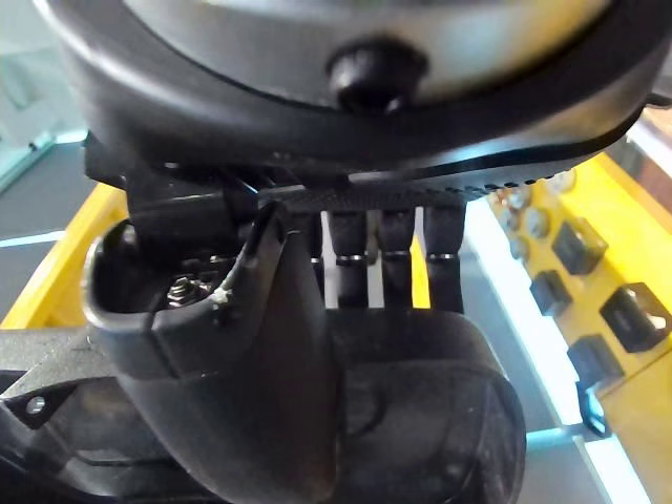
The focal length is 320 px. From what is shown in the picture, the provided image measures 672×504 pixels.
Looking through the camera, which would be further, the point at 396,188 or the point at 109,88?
the point at 396,188

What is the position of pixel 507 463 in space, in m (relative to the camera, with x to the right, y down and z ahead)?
(0.051, 0.063, 0.096)

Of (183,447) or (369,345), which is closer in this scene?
(183,447)

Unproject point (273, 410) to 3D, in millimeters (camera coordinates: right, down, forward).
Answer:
(-14, 32, 67)

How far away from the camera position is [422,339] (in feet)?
0.304

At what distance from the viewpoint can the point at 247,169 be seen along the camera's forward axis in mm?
65

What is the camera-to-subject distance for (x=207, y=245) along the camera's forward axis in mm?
66

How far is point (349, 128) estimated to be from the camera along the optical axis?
0.179 feet

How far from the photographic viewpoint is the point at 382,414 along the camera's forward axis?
8.8 cm

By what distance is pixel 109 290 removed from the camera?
60 millimetres

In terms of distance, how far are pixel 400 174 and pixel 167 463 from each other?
174mm

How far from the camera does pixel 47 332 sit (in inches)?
5.83

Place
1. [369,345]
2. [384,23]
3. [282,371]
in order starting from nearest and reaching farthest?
[384,23] → [282,371] → [369,345]

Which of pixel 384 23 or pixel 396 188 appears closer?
pixel 384 23

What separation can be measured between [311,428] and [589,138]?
8.8cm

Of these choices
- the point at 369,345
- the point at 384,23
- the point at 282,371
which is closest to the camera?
the point at 384,23

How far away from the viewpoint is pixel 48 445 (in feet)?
0.479

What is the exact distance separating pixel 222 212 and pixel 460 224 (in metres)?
0.096

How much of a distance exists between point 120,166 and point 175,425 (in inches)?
2.10

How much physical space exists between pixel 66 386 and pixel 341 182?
0.438 feet

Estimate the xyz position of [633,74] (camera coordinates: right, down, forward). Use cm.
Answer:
(4.9, -3.1, 5.1)

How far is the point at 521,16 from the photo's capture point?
45 mm
